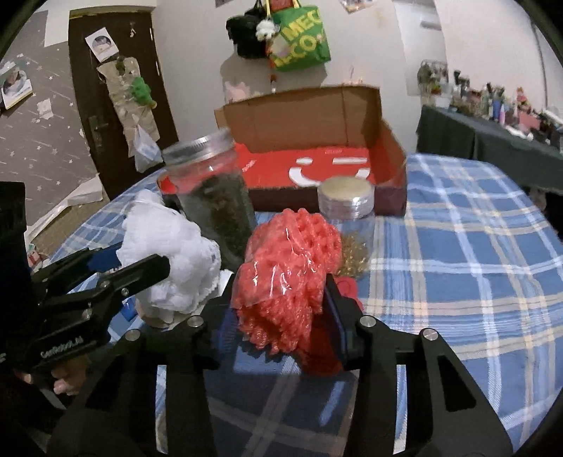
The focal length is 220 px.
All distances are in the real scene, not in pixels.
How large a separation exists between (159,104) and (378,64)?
5.210 feet

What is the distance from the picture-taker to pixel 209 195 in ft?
0.48

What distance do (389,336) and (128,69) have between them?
181.8cm

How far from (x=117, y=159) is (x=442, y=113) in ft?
6.07

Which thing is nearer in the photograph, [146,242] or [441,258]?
[146,242]

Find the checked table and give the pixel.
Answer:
(474, 266)

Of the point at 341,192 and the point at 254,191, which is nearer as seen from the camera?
the point at 341,192

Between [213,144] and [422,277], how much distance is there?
0.19 m

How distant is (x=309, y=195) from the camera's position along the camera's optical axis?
23.5 cm

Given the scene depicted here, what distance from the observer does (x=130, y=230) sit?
0.391ft

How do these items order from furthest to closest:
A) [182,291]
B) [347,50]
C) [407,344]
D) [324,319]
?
1. [347,50]
2. [182,291]
3. [324,319]
4. [407,344]

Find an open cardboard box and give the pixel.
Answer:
[391, 148]

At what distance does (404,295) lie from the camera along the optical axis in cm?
14.2

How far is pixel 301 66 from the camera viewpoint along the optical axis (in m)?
0.96

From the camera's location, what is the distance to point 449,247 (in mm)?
167

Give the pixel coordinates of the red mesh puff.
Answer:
(289, 270)

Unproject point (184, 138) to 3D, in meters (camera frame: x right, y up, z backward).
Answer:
(-0.806, 0.725, -1.615)

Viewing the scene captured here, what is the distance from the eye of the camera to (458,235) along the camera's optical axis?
0.17 m

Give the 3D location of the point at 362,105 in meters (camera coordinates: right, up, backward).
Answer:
(0.167, 0.239, -0.368)

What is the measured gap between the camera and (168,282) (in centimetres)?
12.5
